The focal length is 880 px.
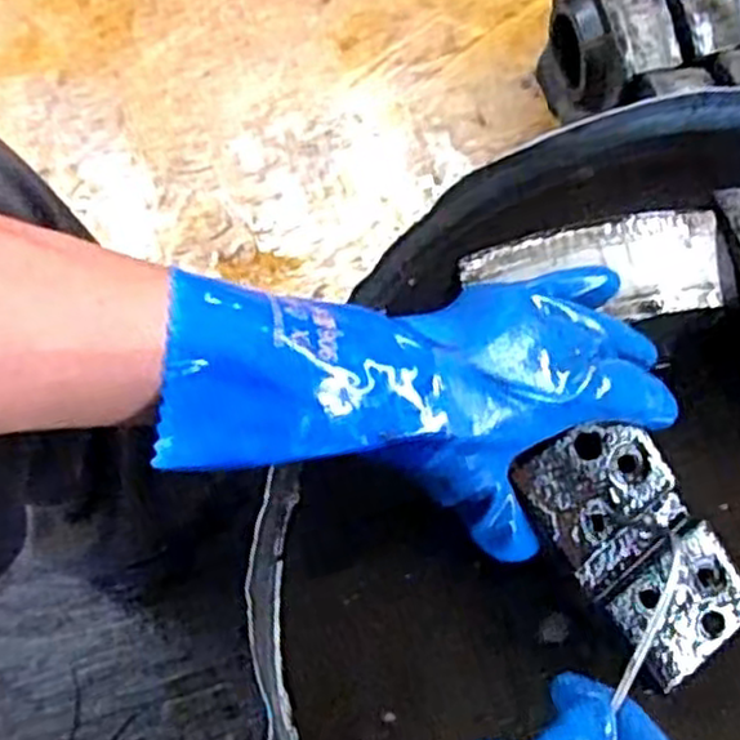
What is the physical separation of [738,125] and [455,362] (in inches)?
11.01

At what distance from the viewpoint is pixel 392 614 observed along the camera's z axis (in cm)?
49.7

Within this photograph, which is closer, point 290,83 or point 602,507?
point 602,507

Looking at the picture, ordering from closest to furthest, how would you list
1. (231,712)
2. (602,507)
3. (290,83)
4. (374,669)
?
(602,507) → (374,669) → (231,712) → (290,83)

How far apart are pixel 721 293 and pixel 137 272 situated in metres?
0.320

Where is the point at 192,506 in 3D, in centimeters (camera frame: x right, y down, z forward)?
(-14.9, 12.0, 77.4)

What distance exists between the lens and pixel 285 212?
100.3 centimetres

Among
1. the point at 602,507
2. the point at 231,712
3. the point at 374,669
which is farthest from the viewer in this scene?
the point at 231,712

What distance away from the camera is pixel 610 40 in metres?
0.830

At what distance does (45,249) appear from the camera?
35.6 cm

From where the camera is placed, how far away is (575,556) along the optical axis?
428mm

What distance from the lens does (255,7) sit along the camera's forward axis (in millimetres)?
1085

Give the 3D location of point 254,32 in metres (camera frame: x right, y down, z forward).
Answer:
(-0.123, -0.373, 1.080)

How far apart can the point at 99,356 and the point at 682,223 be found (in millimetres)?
327

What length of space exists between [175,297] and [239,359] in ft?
0.115

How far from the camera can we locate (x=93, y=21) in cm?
108.1

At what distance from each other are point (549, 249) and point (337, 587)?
225mm

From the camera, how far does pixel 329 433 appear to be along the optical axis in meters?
0.377

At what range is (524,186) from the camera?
549 mm

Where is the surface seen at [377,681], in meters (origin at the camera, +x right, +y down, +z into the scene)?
(0.004, 0.175, 0.480)

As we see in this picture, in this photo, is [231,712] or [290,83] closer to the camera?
[231,712]

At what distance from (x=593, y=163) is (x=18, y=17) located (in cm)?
76.5

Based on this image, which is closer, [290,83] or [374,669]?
[374,669]
